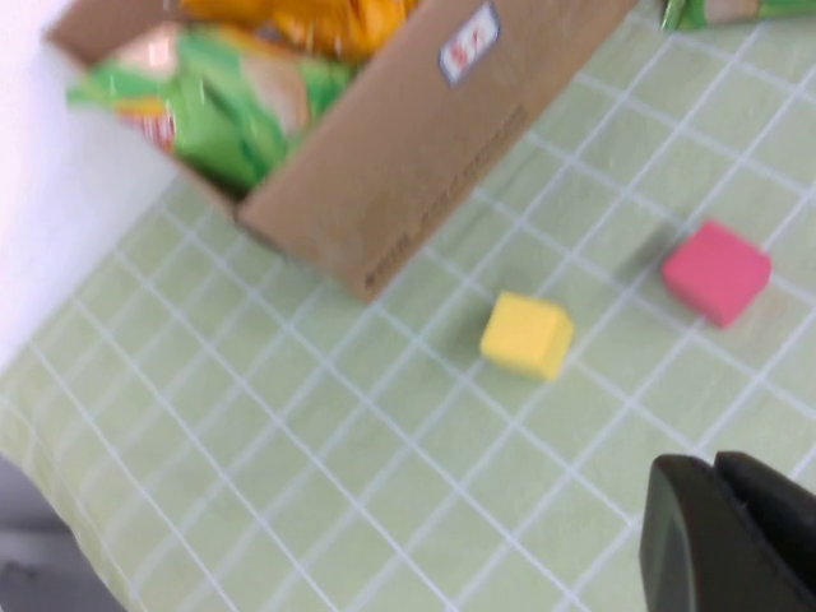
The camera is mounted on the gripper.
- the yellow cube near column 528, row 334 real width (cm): 4.9
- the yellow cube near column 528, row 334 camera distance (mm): 415
